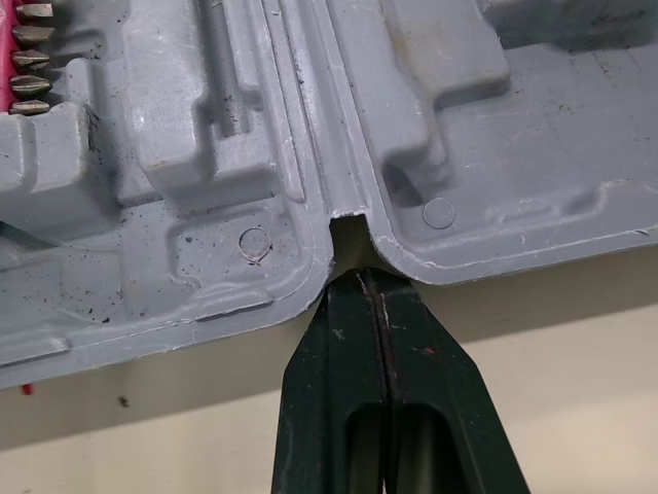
1. How far is it from the surface at column 611, row 378 over to the surface at column 297, row 77? Answer in m. Answer in JSON.
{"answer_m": 0.100}
2. What's the z-distance of the surface at column 228, row 77 from the camera? Answer in m. Answer in JSON.
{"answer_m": 0.102}
3. distance camera the surface at column 297, row 77
Answer in m. Answer in JSON.
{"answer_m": 0.091}
